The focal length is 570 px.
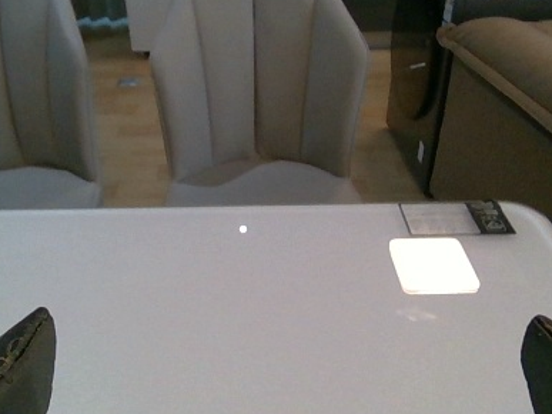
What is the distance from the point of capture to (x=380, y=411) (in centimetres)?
51.8

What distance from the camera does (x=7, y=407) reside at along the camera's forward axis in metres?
0.080

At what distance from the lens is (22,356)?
3.29 inches

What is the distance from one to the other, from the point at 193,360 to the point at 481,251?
1.259ft

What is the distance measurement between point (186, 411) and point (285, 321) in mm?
150

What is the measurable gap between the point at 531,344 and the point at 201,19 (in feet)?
3.842

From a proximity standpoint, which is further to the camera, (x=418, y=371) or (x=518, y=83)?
(x=518, y=83)

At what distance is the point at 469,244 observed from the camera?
73.3 centimetres

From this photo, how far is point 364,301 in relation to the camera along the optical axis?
639mm

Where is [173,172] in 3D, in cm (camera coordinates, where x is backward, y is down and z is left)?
(-130.9, -8.1, 23.9)

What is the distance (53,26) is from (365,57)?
656mm

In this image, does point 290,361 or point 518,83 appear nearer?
point 290,361

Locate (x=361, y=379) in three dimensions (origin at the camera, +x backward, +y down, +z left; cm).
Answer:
(-54.9, 16.5, -8.1)

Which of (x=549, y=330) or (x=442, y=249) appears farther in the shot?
(x=442, y=249)

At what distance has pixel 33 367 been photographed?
0.286 ft

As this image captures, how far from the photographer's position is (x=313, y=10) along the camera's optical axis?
1180mm

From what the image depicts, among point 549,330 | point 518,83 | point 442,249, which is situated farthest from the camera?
point 518,83

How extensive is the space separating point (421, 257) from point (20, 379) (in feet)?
2.171

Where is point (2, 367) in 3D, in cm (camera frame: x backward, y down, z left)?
(-7.9, 2.3, 3.9)

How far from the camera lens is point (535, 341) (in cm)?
10.0

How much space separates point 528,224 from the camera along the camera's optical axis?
77.4cm

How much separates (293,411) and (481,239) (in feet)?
1.198

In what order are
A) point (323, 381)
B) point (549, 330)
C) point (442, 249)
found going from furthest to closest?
point (442, 249) → point (323, 381) → point (549, 330)
